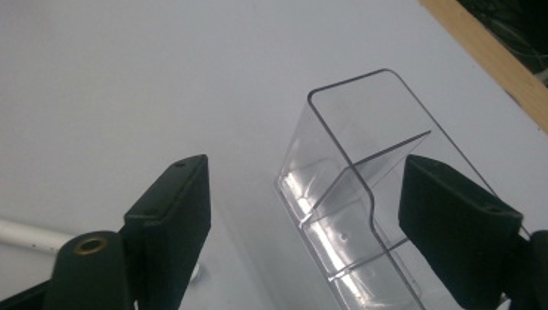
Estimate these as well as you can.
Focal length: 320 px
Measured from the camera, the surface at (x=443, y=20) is 43.1 cm away.
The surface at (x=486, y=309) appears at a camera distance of 7.4 cm.
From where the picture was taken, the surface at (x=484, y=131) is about 32.0 cm away.
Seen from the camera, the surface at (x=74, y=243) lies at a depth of 6.4 cm.
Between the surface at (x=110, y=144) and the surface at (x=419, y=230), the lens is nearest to the surface at (x=419, y=230).
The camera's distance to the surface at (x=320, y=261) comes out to 22.6 cm.
